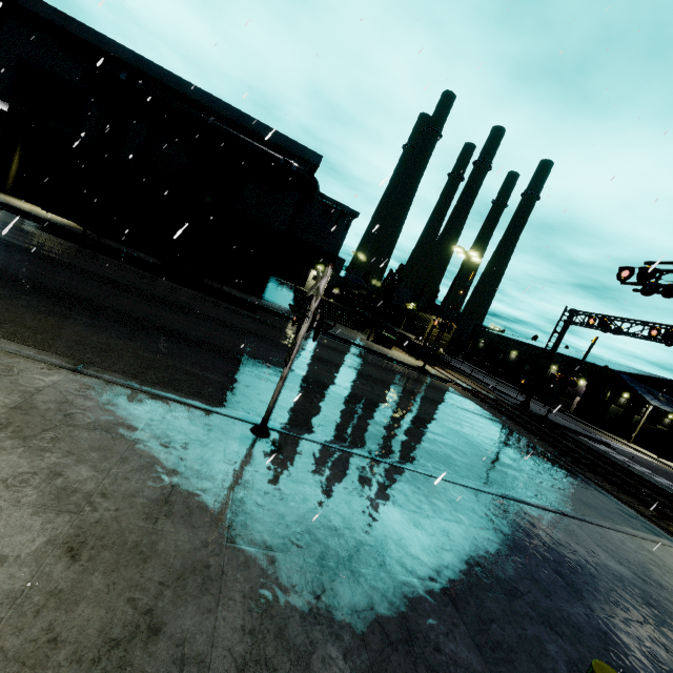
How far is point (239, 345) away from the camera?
1094 cm

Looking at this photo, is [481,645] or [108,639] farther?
[481,645]

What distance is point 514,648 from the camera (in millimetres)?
3395

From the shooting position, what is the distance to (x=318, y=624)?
278 centimetres

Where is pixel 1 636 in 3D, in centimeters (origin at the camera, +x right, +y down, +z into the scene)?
(-191, 172, 192)

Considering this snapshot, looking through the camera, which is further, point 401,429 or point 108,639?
point 401,429

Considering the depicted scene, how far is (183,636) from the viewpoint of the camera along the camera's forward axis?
7.53 ft

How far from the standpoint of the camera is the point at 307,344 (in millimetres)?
16188

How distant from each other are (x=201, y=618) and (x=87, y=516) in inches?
50.9

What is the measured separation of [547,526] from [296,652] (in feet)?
20.6

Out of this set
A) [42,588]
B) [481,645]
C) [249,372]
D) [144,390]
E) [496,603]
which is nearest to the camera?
[42,588]

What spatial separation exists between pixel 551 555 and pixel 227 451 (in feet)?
18.2

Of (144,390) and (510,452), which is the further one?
(510,452)

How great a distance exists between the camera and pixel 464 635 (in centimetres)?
328

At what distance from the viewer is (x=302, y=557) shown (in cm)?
337

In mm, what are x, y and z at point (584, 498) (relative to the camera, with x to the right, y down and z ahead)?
(7808, 5122, 10609)

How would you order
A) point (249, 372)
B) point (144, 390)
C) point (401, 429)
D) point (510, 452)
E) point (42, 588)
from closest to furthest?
point (42, 588)
point (144, 390)
point (249, 372)
point (401, 429)
point (510, 452)

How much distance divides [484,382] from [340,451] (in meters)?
37.2

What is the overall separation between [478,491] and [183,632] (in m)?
6.17

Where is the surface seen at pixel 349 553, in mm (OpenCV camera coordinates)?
(144, 2385, 3695)

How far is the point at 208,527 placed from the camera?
3.25 m

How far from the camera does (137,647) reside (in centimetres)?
213

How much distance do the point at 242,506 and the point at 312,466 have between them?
1.58 m
